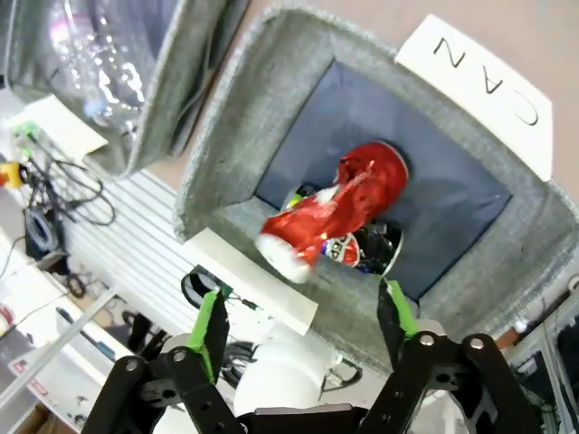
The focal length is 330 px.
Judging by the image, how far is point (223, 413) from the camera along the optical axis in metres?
0.08

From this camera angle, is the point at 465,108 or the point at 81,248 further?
the point at 81,248

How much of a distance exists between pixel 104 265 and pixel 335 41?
74.5 cm

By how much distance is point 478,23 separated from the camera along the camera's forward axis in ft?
0.70

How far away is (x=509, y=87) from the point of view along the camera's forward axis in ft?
0.61

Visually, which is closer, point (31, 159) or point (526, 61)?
point (526, 61)

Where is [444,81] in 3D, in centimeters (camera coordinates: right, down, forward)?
(9.3, -8.4, 17.1)

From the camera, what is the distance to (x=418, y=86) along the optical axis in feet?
0.78

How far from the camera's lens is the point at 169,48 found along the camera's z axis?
0.21 m

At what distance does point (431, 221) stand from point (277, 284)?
6.27 inches

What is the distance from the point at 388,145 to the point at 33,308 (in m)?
1.06

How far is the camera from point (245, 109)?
0.887 feet

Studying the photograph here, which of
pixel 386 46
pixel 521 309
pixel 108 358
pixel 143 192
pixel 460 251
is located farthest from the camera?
pixel 108 358

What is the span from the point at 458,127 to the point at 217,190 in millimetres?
231

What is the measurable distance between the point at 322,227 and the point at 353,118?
0.11 m

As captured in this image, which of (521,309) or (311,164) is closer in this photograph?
(521,309)

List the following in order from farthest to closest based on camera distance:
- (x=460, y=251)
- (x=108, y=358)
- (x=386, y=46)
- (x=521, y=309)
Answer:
(x=108, y=358) → (x=460, y=251) → (x=521, y=309) → (x=386, y=46)

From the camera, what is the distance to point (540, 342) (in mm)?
1147

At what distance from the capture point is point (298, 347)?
42.7 centimetres

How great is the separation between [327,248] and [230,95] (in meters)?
0.16

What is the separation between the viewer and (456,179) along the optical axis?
0.27 meters

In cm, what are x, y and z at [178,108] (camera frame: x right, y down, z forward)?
(-10.2, -10.6, 28.2)

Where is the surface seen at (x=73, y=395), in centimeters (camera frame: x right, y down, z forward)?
(-72.3, 58.2, 83.3)
